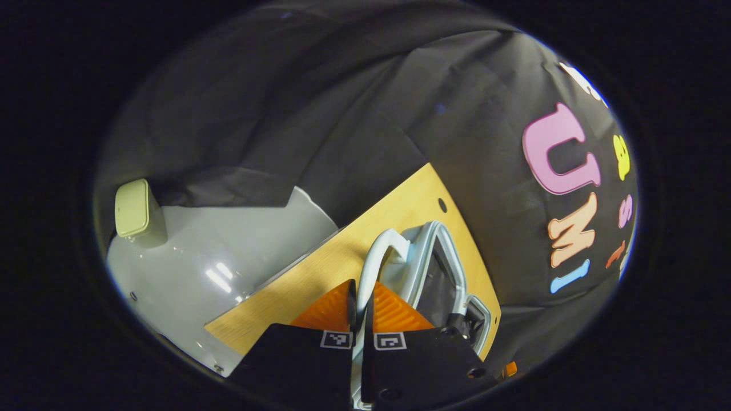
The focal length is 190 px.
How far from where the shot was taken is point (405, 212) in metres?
0.379

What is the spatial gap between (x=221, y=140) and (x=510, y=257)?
116.4cm

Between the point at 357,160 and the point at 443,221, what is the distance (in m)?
0.463

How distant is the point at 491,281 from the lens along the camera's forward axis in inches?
27.44

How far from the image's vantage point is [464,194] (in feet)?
2.010

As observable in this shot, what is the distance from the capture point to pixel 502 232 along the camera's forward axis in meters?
0.567

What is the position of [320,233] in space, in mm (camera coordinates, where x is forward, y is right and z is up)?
(1044, -266, -154)

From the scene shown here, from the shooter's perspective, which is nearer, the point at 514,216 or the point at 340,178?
the point at 514,216

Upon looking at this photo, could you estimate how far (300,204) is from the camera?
1013mm

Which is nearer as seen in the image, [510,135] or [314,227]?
[510,135]

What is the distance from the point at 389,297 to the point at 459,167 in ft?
1.986

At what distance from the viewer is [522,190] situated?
1.472 ft

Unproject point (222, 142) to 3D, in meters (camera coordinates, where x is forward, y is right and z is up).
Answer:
(0.380, -0.425, 0.228)

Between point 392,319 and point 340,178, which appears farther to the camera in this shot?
point 340,178

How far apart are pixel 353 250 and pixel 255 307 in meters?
0.150

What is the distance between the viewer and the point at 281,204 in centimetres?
93.6

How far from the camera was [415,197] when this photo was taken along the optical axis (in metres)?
0.440
